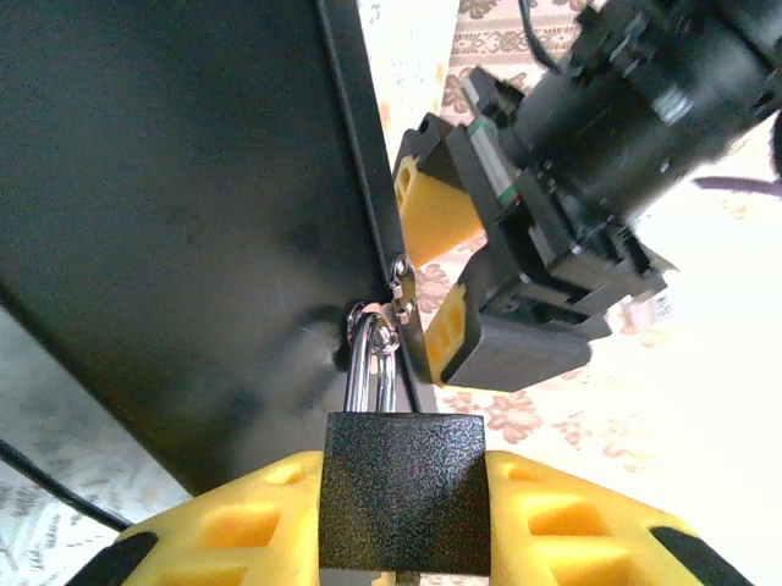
- For the silver shackle seen at (x=365, y=358) and the thin metal plate seen at (x=405, y=293), which is farther from the gripper's fingertips?
= thin metal plate
- The spot occupied by the silver shackle seen at (x=365, y=358) is where the padlock seen at (x=405, y=482) needs to end up; what move in the camera's left/right, up/down and forward/back directions gets it there? [mm] Use signs: + is right and up and forward.
= -9, +17, +36
